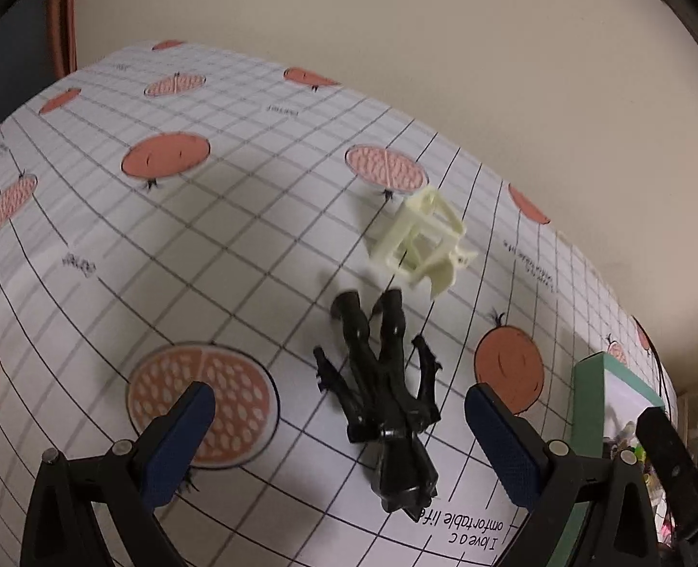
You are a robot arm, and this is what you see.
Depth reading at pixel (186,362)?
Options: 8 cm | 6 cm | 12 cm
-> 12 cm
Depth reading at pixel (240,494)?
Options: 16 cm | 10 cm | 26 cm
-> 10 cm
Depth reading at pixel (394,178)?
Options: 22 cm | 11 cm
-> 22 cm
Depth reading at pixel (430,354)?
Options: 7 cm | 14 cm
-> 14 cm
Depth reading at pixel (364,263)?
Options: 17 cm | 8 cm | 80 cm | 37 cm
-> 17 cm
